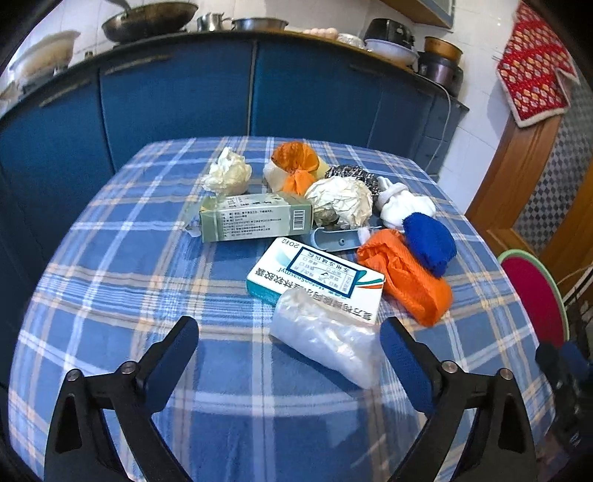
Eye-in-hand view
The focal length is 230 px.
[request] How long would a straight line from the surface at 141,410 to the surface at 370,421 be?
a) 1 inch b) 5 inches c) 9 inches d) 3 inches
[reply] b) 5 inches
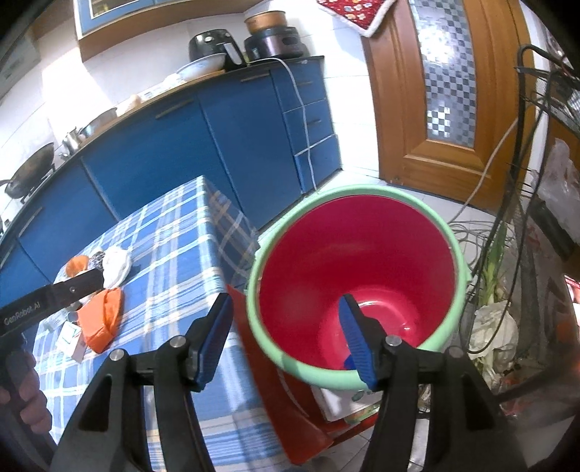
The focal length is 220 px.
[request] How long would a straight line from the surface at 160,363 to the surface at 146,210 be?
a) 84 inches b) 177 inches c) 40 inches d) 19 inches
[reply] d) 19 inches
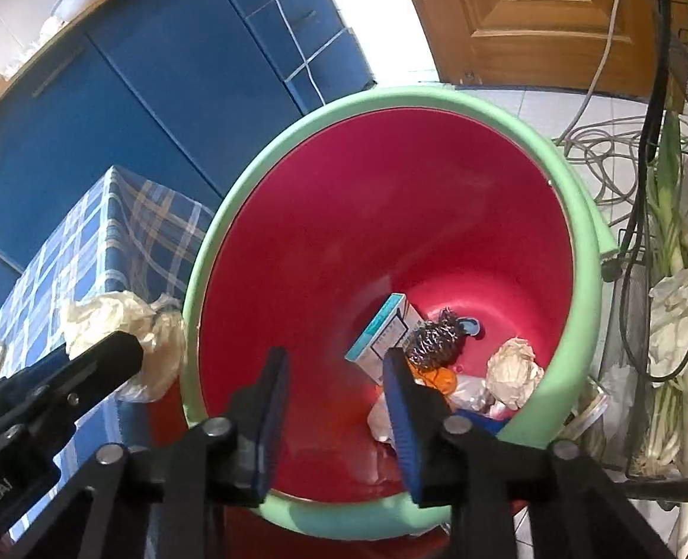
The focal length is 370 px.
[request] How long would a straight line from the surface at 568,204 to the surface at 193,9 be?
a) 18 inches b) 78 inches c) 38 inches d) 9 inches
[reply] c) 38 inches
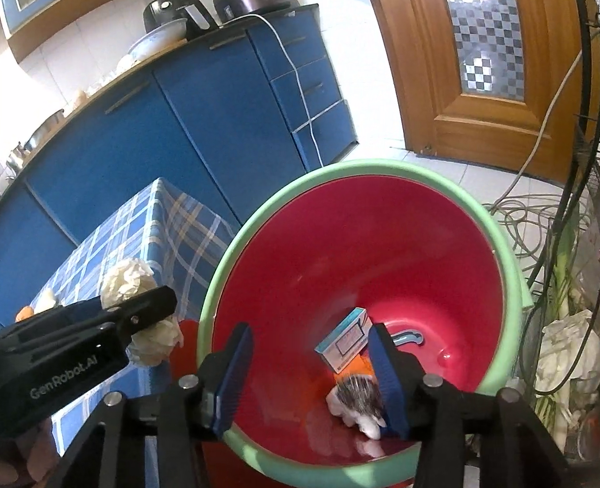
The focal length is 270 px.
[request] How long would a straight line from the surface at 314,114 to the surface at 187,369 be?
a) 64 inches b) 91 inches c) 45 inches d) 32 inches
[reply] c) 45 inches
